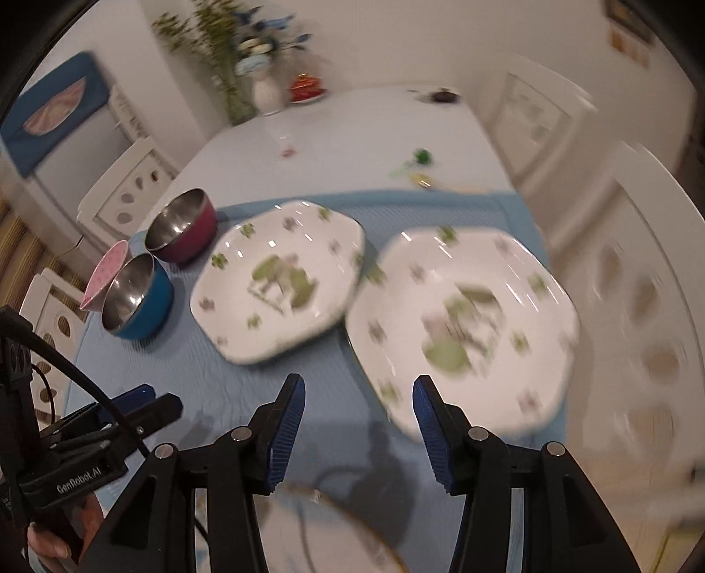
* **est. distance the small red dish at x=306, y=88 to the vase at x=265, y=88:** 12.8 centimeters
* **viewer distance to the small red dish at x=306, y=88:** 58.1 centimeters
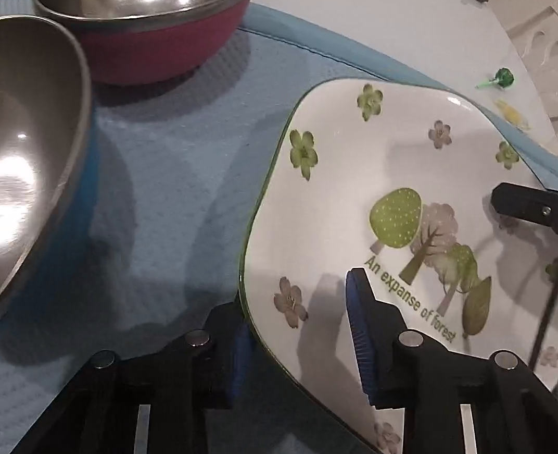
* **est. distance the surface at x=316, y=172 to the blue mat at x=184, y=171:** 6.0 centimeters
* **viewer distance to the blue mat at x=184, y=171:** 14.0 centimeters
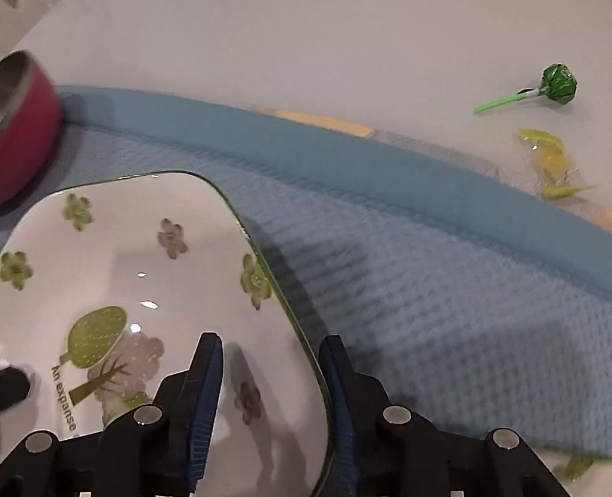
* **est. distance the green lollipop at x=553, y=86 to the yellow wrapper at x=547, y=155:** 5.1 centimeters
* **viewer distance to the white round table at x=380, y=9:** 23.1 centimeters
